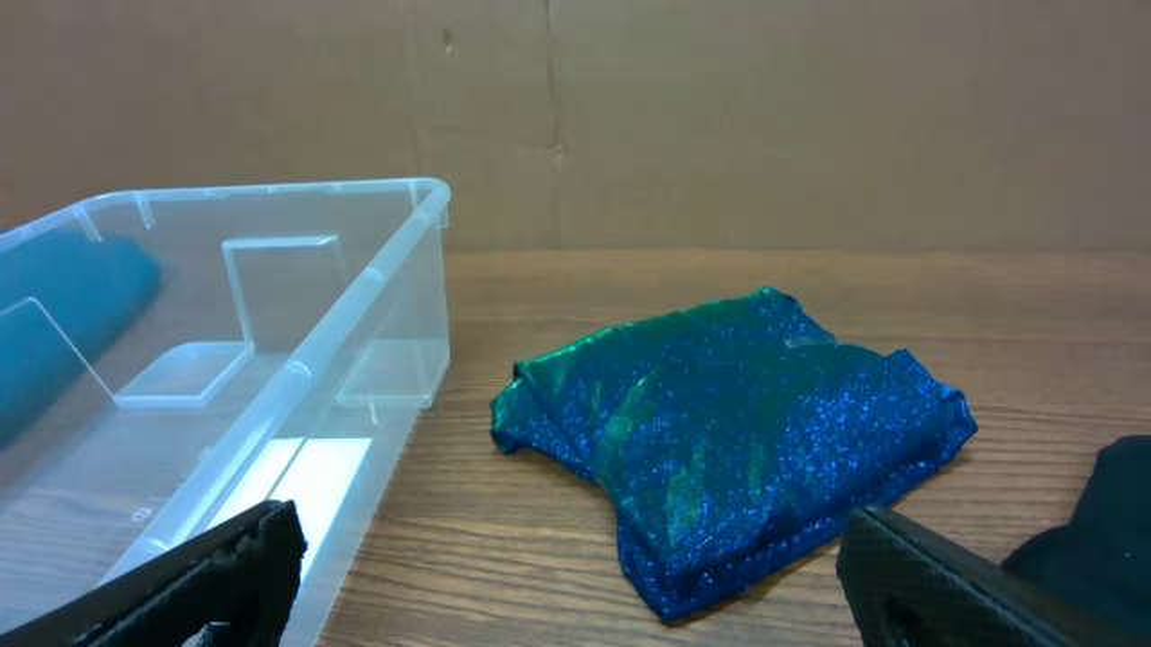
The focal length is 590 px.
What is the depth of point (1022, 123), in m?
0.531
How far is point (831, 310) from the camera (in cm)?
49.5
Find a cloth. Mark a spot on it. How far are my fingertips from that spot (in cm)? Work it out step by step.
Where the fingertips would meet: pixel (569, 535), depth ≈ 9.5 cm
Cloth: pixel (745, 428), depth ≈ 30.4 cm
Ahead = object depth − fingertip depth = 30.4 − 9.5 = 20.9 cm
Right of the fingertips ≈ 9.1 cm
Down from the fingertips ≈ 2.1 cm
Distance = √(ahead² + right² + down²) = √(20.9² + 9.1² + 2.1²) = 22.9 cm
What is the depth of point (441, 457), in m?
0.366
